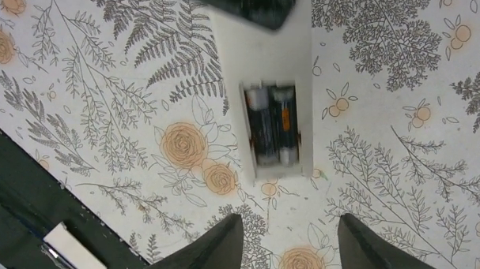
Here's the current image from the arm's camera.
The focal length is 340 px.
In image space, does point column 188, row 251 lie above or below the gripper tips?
below
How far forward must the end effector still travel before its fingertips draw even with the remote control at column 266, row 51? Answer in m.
about 0.033m
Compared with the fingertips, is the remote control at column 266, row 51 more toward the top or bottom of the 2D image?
top
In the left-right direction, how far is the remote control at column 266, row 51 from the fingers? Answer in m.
0.009m to the left
